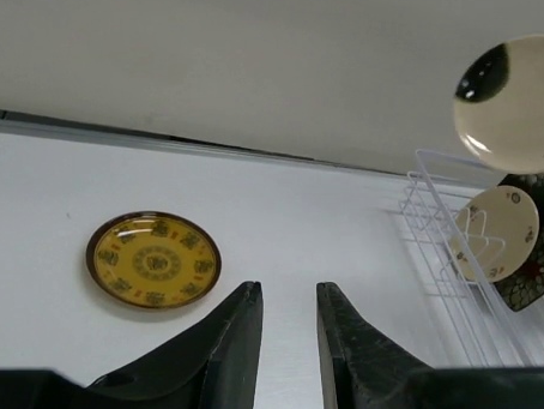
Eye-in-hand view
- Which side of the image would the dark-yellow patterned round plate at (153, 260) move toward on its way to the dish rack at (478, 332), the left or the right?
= right
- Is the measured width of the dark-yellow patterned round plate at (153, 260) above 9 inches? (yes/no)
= no
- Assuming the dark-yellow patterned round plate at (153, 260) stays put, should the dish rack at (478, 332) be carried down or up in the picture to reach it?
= up
